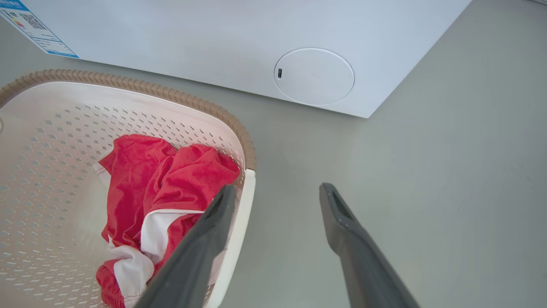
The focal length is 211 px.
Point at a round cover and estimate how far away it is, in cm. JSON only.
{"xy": [313, 76], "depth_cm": 28.3}
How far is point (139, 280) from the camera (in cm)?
20.1
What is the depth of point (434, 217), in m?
0.30
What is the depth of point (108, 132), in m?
0.28
